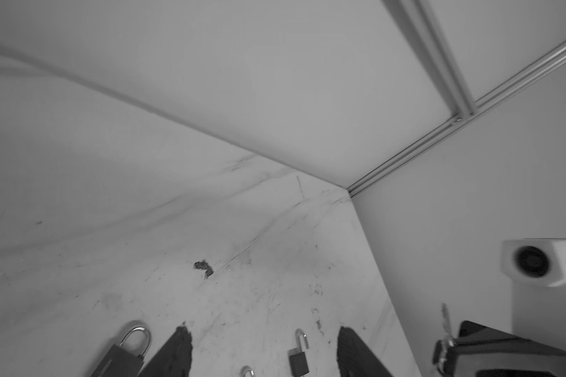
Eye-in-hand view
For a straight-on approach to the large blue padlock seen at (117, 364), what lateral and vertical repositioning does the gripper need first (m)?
0.149 m left, 0.151 m down

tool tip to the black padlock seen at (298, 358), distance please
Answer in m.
approximately 0.342 m

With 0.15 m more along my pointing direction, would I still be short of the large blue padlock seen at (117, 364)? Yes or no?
no

